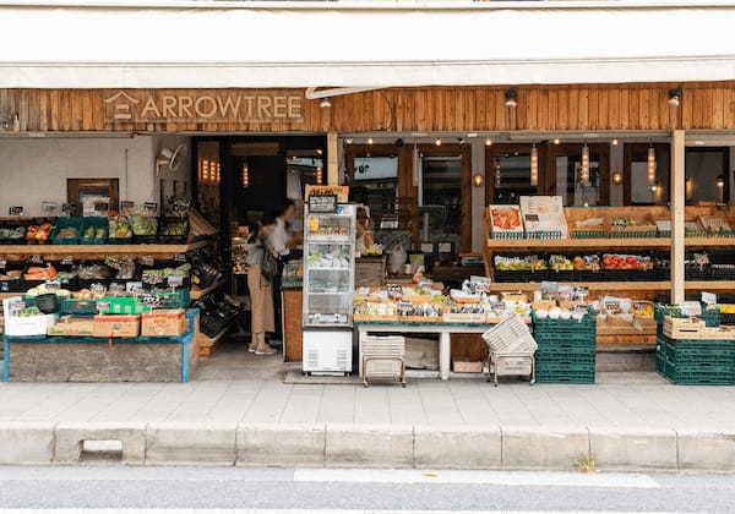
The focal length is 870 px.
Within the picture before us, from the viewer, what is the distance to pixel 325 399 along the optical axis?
948cm

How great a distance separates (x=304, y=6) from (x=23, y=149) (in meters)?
4.88

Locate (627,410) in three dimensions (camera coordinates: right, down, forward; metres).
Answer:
(2.68, 1.58, 8.99)

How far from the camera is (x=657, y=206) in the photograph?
1412cm

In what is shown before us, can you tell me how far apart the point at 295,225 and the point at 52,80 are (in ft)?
19.7

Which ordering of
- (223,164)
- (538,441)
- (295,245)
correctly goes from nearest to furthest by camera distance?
1. (538,441)
2. (295,245)
3. (223,164)

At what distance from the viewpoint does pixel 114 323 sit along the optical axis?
10203 millimetres

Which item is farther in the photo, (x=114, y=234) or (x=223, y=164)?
(x=223, y=164)

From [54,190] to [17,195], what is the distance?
0.54m

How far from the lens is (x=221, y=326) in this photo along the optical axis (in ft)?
40.7

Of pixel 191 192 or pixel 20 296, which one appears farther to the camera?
pixel 191 192

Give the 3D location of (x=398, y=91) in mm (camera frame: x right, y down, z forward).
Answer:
(397, -2108, 11109)

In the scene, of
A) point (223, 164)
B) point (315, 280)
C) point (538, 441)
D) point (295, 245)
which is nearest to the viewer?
point (538, 441)

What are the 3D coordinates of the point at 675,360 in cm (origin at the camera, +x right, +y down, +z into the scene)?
(365, 122, 1035)

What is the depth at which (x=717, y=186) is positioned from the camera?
1505 cm

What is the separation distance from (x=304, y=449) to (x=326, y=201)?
3541 mm

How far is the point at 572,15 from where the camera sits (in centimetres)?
1096

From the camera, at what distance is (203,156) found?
599 inches

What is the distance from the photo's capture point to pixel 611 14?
10953 mm

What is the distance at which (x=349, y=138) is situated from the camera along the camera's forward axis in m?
11.7

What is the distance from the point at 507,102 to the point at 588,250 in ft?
9.90

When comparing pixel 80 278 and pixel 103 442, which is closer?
pixel 103 442

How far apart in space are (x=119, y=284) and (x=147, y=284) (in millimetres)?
434
